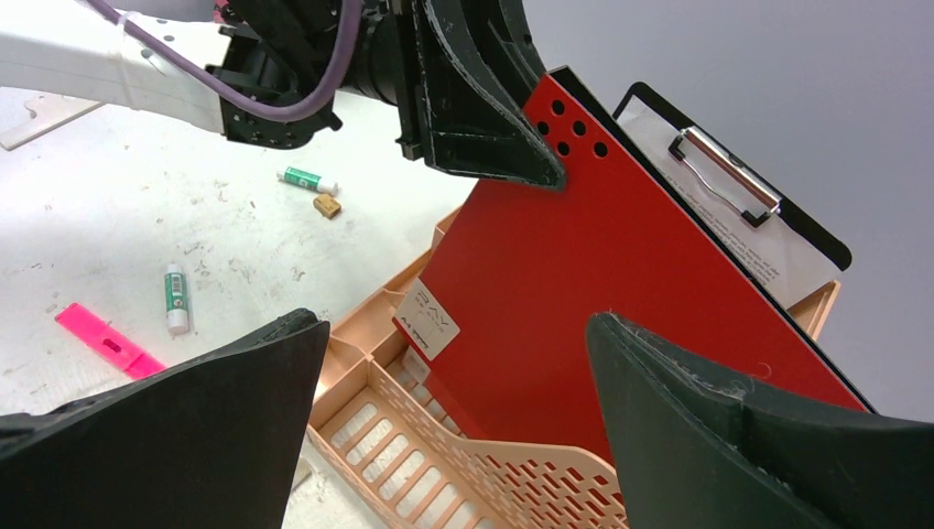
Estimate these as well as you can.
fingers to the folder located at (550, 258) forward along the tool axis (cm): 10.6
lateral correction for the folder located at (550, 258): right
